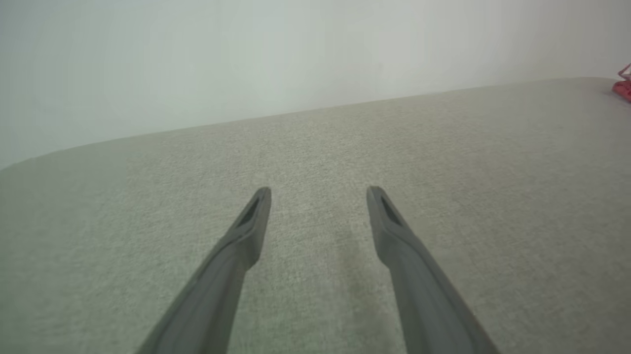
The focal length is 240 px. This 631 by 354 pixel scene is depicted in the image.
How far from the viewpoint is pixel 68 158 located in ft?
0.839

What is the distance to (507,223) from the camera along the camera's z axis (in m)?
0.145

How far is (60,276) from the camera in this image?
132mm

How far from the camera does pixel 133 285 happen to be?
0.126 metres

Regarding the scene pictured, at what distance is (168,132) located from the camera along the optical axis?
28.6 centimetres

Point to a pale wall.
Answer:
(246, 63)

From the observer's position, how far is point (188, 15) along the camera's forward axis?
1.173ft

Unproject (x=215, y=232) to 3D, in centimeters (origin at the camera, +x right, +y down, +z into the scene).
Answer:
(-6.4, 3.5, 15.1)

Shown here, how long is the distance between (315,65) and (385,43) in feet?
0.452

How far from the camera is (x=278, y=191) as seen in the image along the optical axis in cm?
17.8

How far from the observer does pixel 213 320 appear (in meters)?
0.059

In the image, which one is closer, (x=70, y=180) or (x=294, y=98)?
(x=70, y=180)

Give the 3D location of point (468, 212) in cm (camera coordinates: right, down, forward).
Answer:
(10.0, 2.3, 15.3)

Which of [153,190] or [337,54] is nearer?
[153,190]

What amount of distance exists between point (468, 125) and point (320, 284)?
0.228 metres

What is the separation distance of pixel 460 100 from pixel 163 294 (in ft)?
1.188

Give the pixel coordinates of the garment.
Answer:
(622, 88)

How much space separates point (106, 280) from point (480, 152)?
286 millimetres

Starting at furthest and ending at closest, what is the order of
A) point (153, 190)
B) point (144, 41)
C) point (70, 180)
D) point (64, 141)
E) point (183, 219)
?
point (64, 141), point (144, 41), point (70, 180), point (153, 190), point (183, 219)
